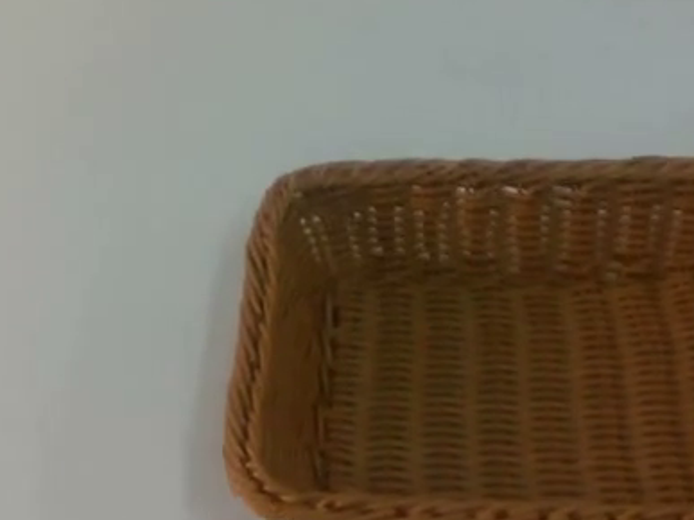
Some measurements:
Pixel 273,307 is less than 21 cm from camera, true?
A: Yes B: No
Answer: B: No
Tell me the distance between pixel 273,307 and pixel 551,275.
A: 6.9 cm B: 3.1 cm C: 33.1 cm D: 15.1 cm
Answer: D: 15.1 cm
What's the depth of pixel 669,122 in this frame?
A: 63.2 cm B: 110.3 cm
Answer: A: 63.2 cm
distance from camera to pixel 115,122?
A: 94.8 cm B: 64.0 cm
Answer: B: 64.0 cm
